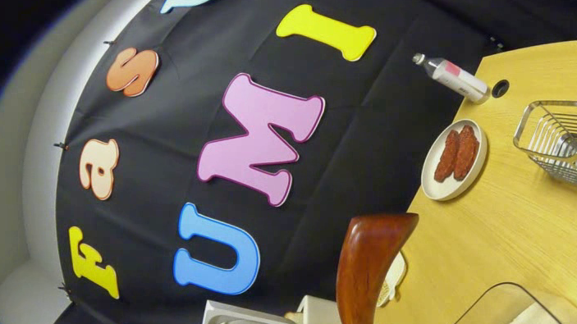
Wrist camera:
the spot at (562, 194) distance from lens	0.19 meters
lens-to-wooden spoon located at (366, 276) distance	0.09 meters
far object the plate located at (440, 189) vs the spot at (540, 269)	the plate located at (440, 189)
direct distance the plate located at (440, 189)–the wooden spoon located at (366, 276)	0.51 meters
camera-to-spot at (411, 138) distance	0.71 meters
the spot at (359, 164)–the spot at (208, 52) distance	0.65 meters
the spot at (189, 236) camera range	0.82 meters
